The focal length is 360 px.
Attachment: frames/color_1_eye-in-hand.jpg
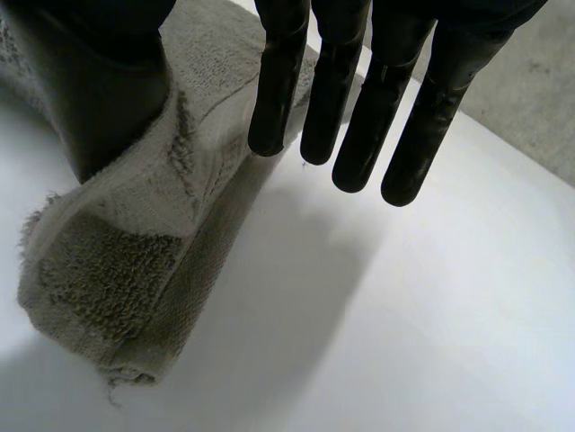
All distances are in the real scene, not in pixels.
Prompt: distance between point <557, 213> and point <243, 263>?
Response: It's about 0.472m.

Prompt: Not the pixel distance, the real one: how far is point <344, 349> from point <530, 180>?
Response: Roughly 0.437m in a straight line.

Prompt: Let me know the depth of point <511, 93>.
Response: About 0.561m from the camera.

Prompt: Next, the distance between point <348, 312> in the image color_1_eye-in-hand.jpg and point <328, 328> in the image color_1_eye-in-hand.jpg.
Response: ~0.025m

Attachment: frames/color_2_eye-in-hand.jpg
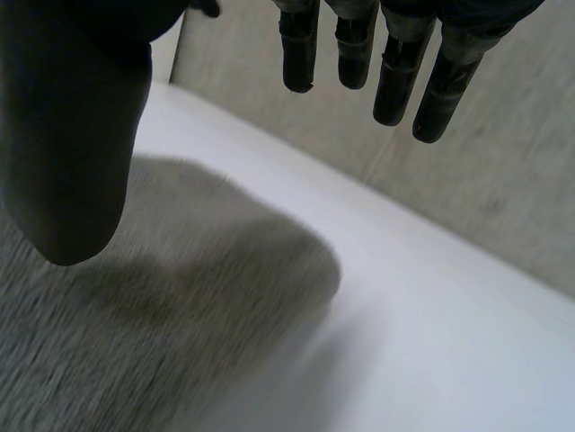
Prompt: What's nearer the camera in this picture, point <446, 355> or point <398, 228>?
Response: I'd say point <446, 355>.

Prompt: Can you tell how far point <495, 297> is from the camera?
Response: Roughly 0.478m from the viewpoint.

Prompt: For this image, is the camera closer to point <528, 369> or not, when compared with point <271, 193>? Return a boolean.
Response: True

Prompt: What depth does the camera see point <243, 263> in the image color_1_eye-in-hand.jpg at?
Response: The camera is 0.302m from point <243, 263> in the image color_1_eye-in-hand.jpg.

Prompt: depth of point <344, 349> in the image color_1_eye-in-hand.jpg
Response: 0.291m from the camera.

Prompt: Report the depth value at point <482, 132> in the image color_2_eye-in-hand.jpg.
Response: 0.561m from the camera.

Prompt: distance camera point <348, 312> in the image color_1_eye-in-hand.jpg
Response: Close to 0.309m.

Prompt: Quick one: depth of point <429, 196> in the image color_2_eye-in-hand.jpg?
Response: The depth is 0.620m.

